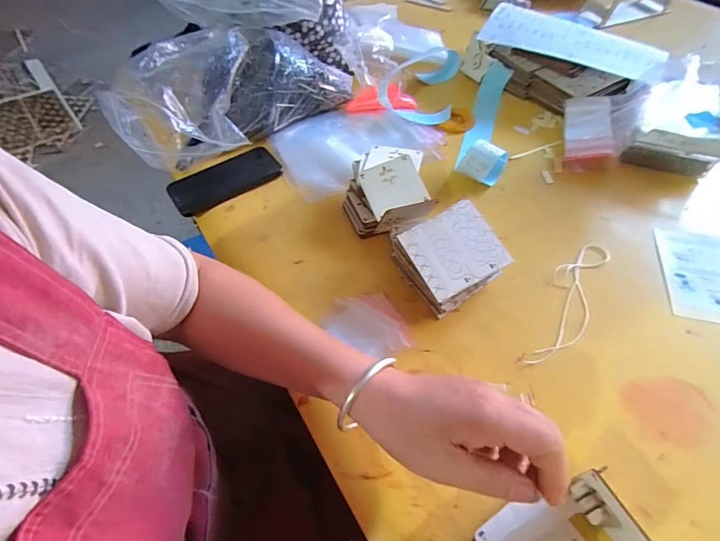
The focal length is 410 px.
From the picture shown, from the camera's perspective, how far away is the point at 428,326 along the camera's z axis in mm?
468

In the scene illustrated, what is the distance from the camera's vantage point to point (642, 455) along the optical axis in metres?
0.372

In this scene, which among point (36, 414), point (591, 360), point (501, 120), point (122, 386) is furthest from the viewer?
point (501, 120)

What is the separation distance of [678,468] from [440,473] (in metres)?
0.259

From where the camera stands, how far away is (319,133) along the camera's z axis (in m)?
0.701

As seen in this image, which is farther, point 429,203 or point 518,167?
point 518,167

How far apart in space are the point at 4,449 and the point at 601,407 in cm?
46.1

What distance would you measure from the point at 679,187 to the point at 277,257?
587 millimetres

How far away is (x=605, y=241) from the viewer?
52.6cm

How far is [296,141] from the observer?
0.691 m

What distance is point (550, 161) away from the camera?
2.084 feet

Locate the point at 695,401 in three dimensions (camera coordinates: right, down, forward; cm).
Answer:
(33.5, 13.0, 39.9)

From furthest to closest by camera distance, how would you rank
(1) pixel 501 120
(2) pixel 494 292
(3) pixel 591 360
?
(1) pixel 501 120 > (2) pixel 494 292 > (3) pixel 591 360

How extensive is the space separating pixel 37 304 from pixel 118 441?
91 mm

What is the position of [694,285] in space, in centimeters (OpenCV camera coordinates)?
(40.3, 1.8, 48.2)

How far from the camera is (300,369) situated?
1.075 ft

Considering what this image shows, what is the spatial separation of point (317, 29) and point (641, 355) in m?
0.691

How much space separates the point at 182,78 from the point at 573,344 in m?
0.613

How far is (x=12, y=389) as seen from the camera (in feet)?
0.686

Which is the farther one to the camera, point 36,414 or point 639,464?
point 639,464

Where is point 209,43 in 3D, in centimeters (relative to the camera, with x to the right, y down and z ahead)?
(-22.9, -34.6, 62.6)

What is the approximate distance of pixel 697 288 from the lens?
479 millimetres

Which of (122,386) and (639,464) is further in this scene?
(639,464)
